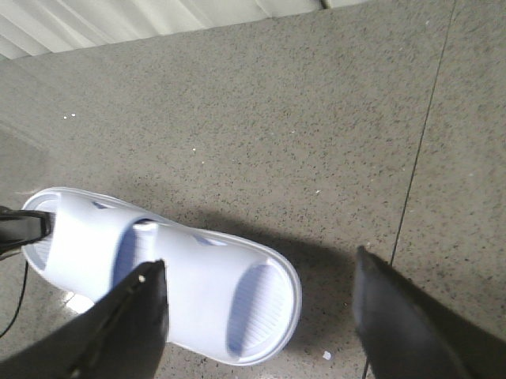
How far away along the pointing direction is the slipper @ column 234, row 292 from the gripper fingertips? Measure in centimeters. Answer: around 14.6 centimeters
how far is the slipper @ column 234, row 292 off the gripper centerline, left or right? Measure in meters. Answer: left: 0.016 meters
